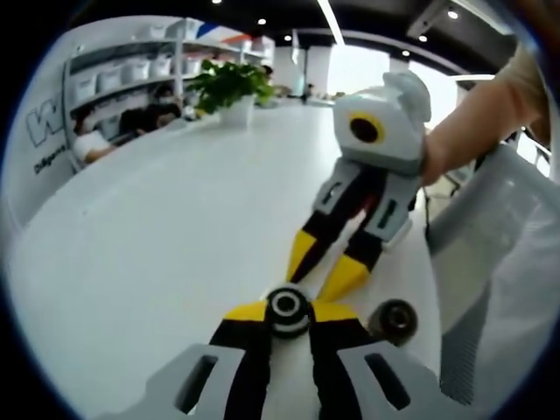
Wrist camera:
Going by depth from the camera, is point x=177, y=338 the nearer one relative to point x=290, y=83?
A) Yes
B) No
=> A) Yes
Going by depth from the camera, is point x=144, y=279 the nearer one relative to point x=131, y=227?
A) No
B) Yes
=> B) Yes
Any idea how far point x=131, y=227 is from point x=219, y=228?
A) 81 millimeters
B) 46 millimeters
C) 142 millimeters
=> C) 142 millimeters
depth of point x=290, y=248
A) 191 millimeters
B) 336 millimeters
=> A) 191 millimeters
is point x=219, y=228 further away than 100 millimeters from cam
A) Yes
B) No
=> A) Yes
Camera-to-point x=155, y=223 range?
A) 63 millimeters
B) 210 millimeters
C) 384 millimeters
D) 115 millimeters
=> B) 210 millimeters
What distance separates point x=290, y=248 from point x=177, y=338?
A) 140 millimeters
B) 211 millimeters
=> A) 140 millimeters
